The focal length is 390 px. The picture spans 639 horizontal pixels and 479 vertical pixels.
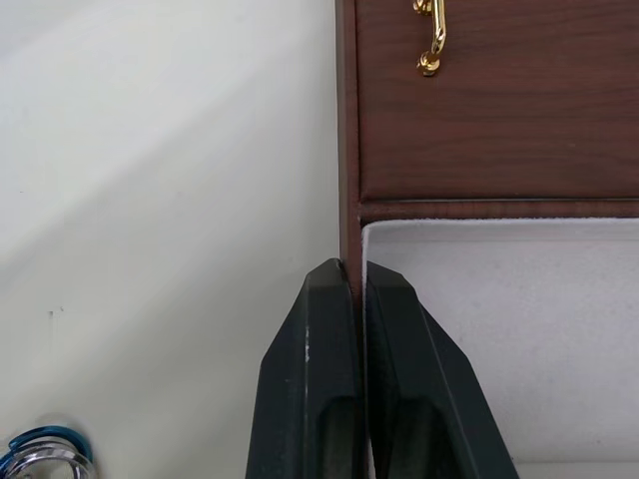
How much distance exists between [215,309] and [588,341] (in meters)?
0.100

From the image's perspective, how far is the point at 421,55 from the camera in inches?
3.48

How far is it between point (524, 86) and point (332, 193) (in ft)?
0.181

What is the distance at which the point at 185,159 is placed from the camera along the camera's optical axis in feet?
0.377

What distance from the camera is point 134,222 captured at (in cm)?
11.1

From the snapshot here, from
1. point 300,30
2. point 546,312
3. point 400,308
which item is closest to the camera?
point 400,308

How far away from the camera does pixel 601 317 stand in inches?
3.98

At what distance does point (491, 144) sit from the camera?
85mm

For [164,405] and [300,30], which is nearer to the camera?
[164,405]

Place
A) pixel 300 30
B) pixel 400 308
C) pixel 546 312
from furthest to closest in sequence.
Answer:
pixel 300 30, pixel 546 312, pixel 400 308

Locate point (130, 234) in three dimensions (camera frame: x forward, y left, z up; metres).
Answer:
(0.110, 0.054, 0.001)

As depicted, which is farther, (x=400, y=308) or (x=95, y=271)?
(x=95, y=271)

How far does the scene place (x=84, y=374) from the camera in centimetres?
10.3

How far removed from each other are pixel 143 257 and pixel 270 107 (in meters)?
0.058

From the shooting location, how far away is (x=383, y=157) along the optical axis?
0.273 ft

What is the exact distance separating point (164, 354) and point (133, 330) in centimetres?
1.1

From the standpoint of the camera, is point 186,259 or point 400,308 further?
point 186,259

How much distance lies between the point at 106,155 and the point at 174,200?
2.4cm

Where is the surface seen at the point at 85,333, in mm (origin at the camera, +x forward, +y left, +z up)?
(105, 63, -26)

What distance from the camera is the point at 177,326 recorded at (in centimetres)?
10.7

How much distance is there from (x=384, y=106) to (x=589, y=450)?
102 millimetres

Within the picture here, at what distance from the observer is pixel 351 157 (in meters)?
0.082

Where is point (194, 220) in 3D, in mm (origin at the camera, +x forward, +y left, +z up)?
(112, 36, 5)
